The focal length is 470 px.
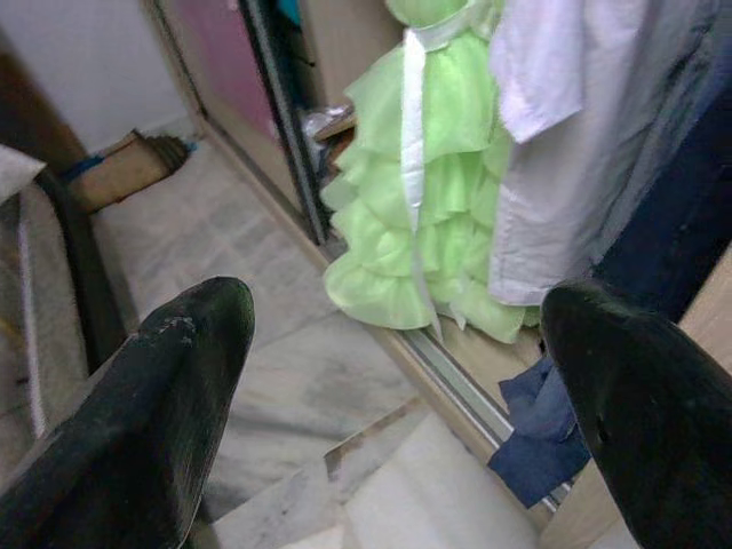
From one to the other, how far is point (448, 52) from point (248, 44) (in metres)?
0.366

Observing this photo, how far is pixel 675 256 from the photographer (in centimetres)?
28.9

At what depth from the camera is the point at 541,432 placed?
668 millimetres

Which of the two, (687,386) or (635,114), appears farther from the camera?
(635,114)

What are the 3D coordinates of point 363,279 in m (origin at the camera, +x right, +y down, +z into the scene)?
(-0.010, 0.009, 0.718)

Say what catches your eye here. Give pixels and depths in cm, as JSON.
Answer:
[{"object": "dark blue cloth", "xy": [536, 439], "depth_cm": 67.5}, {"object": "green ruffled dress", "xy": [416, 216], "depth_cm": 60.9}]

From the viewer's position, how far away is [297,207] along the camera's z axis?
1.122m

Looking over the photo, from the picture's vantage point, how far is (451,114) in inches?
21.58

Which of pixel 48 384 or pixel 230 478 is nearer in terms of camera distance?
pixel 48 384

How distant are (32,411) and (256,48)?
580 millimetres

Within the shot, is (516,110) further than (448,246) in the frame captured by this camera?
No

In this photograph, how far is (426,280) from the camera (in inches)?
27.56

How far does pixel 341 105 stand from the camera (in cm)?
92.3

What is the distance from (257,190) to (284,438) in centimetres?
69.7

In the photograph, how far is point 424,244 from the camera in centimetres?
65.6

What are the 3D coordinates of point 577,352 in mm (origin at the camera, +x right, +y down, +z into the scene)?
(38, 15, 86)

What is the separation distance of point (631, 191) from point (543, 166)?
0.111 m

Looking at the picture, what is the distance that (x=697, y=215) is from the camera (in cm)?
27.1
